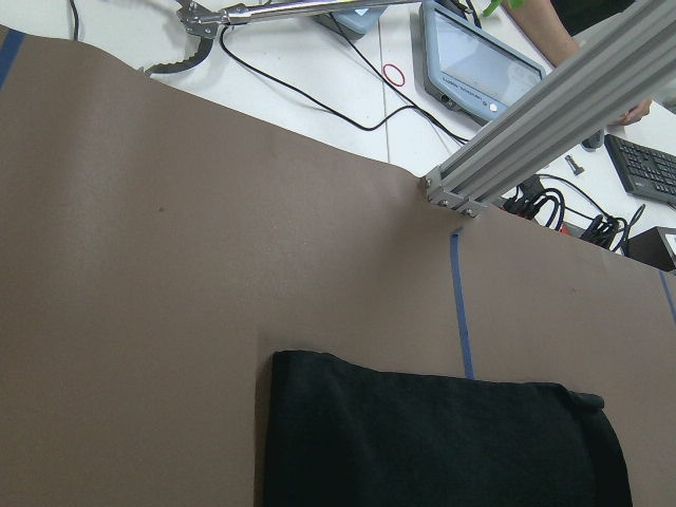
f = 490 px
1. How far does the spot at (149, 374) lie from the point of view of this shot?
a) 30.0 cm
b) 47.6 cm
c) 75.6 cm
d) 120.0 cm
a
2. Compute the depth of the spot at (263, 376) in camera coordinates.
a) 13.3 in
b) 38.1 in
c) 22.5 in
a
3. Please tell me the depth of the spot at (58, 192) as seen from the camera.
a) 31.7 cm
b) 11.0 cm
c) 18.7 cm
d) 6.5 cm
a
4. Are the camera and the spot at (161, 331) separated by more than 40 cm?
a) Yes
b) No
b
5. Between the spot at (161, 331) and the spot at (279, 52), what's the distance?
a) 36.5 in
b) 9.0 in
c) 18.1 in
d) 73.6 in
c
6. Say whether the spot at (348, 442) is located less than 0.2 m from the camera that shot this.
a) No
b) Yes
a
